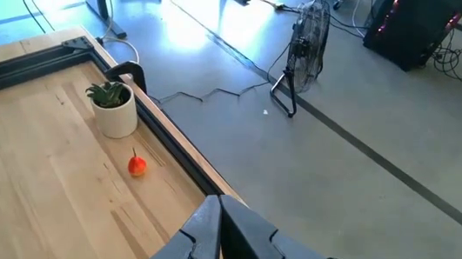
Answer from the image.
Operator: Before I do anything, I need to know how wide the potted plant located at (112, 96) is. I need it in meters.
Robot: around 0.070 meters
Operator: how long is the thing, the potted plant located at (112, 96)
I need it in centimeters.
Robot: around 10.2 centimeters
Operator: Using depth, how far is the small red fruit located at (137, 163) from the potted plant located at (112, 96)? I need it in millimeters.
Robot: around 130 millimeters
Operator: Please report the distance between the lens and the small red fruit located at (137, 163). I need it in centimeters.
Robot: around 46.6 centimeters
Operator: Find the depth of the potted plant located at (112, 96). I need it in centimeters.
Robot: around 49.1 centimeters
